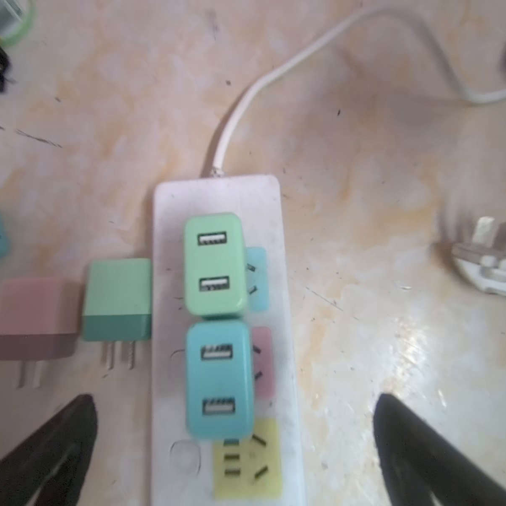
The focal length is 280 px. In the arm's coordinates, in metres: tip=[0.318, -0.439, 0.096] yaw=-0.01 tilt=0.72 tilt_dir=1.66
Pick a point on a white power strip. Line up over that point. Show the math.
White power strip: pixel (218, 197)
Where the gripper would land: (235, 404)
Error right in the image ≈ -0.013 m
Error up in the image ≈ 0.097 m
Image right, in the arm's axes = (cos(yaw), sin(yaw)) = (cos(-0.01), sin(-0.01)) = (1.000, -0.010)
Image up, in the arm's axes = (-sin(yaw), cos(yaw)) = (0.010, 1.000)
Move = error right × image right + error up × image up = -0.013 × (1.000, -0.010) + 0.097 × (0.010, 1.000) = (-0.012, 0.097) m
New position = tip + move = (0.318, -0.439) + (-0.012, 0.097) = (0.306, -0.342) m
Distance to move = √((-0.012)² + 0.097²) = 0.098 m
Lined up before moving (within 0.02 m)? 0.098 ≥ 0.02, so no
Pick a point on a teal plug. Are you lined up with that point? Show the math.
Teal plug: pixel (218, 378)
Where the gripper would land: (235, 404)
Error right in the image ≈ -0.006 m
Error up in the image ≈ 0.008 m
Image right, in the arm's axes = (cos(yaw), sin(yaw)) = (cos(-0.01), sin(-0.01)) = (1.000, -0.010)
Image up, in the arm's axes = (-sin(yaw), cos(yaw)) = (0.010, 1.000)
Move = error right × image right + error up × image up = -0.006 × (1.000, -0.010) + 0.008 × (0.010, 1.000) = (-0.006, 0.008) m
New position = tip + move = (0.318, -0.439) + (-0.006, 0.008) = (0.312, -0.431) m
Distance to move = √((-0.006)² + 0.008²) = 0.010 m
Lined up (within 0.02 m)? 0.010 < 0.02, so yes
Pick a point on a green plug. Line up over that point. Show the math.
Green plug: pixel (213, 262)
Where the gripper would land: (235, 404)
Error right in the image ≈ -0.008 m
Error up in the image ≈ 0.050 m
Image right, in the arm's axes = (cos(yaw), sin(yaw)) = (cos(-0.01), sin(-0.01)) = (1.000, -0.010)
Image up, in the arm's axes = (-sin(yaw), cos(yaw)) = (0.010, 1.000)
Move = error right × image right + error up × image up = -0.008 × (1.000, -0.010) + 0.050 × (0.010, 1.000) = (-0.007, 0.050) m
New position = tip + move = (0.318, -0.439) + (-0.007, 0.050) = (0.311, -0.389) m
Distance to move = √((-0.007)² + 0.050²) = 0.050 m
Lined up before moving (within 0.02 m)? 0.050 ≥ 0.02, so no
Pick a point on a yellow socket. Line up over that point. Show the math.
Yellow socket: pixel (248, 460)
Where the gripper would land: (235, 404)
Error right in the image ≈ 0.003 m
Error up in the image ≈ -0.035 m
Image right, in the arm's axes = (cos(yaw), sin(yaw)) = (cos(-0.01), sin(-0.01)) = (1.000, -0.010)
Image up, in the arm's axes = (-sin(yaw), cos(yaw)) = (0.010, 1.000)
Move = error right × image right + error up × image up = 0.003 × (1.000, -0.010) + (-0.035) × (0.010, 1.000) = (0.003, -0.035) m
New position = tip + move = (0.318, -0.439) + (0.003, -0.035) = (0.321, -0.474) m
Distance to move = √(0.003² + (-0.035)²) = 0.035 m
Lined up before moving (within 0.02 m)? 0.035 ≥ 0.02, so no
